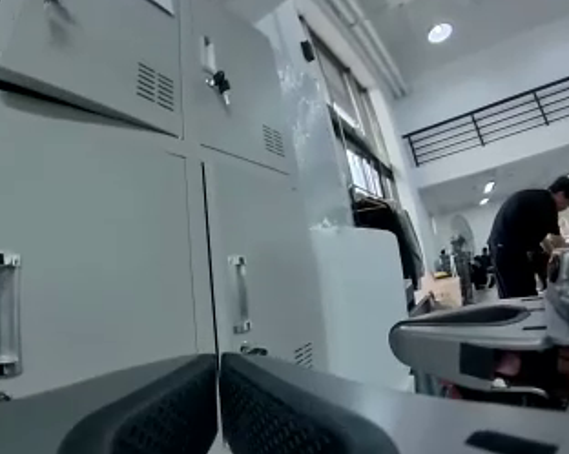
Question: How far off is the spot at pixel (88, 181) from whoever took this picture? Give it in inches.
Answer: 9.7

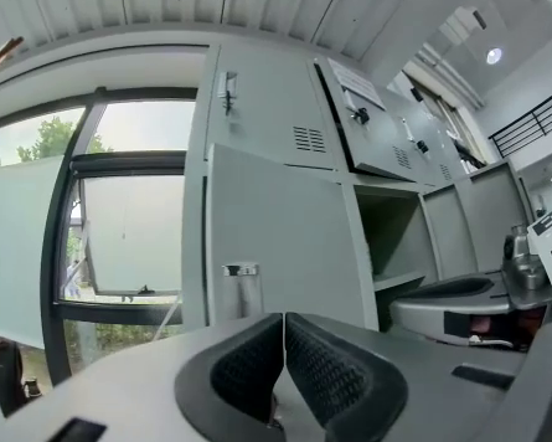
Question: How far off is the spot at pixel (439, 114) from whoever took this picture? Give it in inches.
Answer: 128.5

